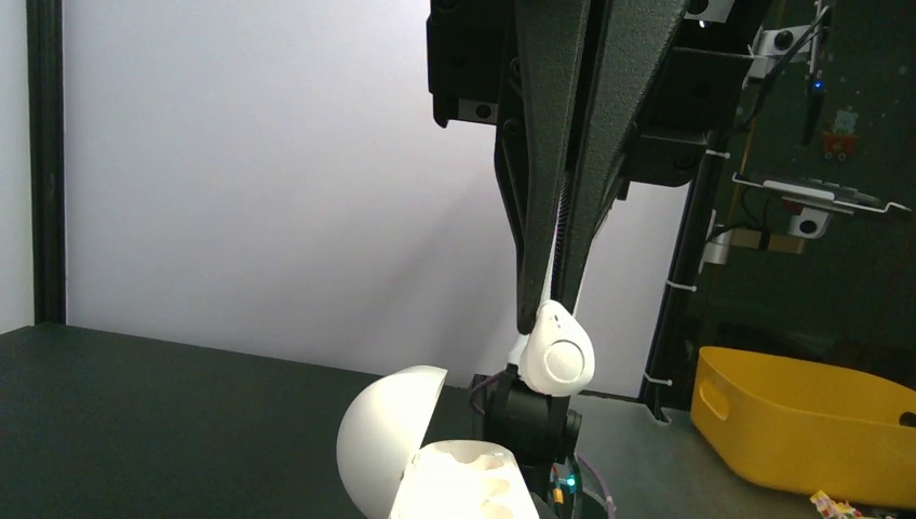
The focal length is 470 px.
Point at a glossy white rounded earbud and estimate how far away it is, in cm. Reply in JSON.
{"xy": [556, 357], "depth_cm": 10.6}
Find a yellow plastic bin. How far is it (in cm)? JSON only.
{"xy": [799, 415], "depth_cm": 53.5}
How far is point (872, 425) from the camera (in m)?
0.535
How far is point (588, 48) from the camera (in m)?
0.123
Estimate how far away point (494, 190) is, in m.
0.718
